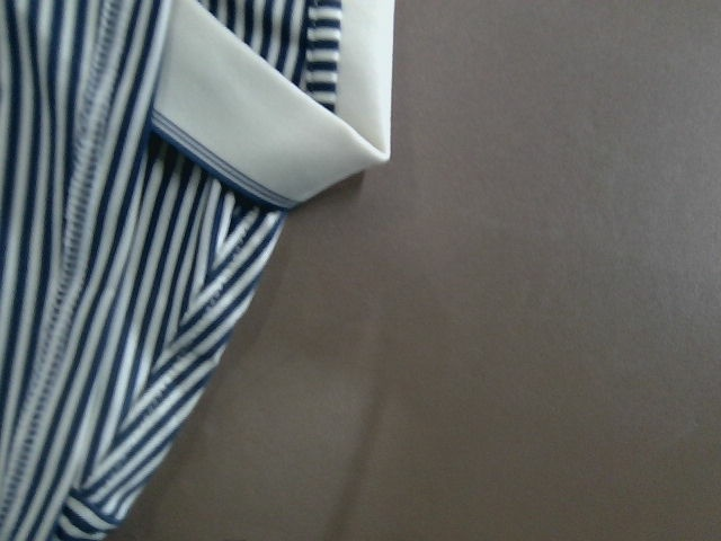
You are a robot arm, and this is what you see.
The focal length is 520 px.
Input: Can you tell if the spot at 325,175 is closer to the camera than the spot at 490,321? Return a boolean.
Output: true
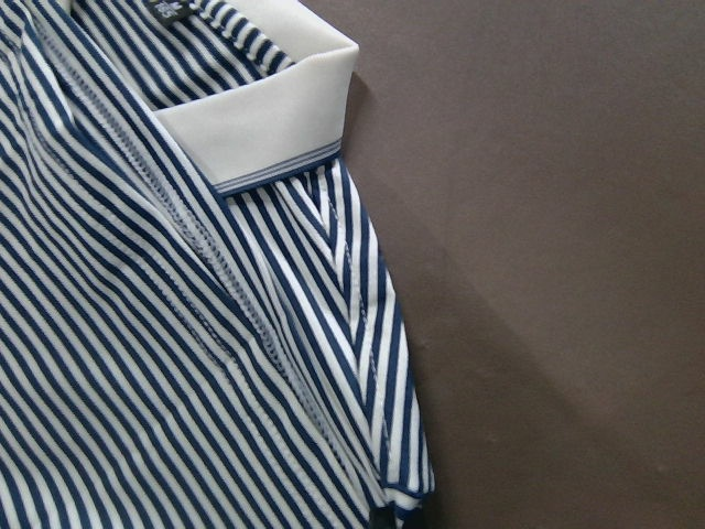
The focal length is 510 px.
Input: Can you tell if the spot at 158,73 is closer to the camera than the spot at 530,390? Return a boolean.
Output: false
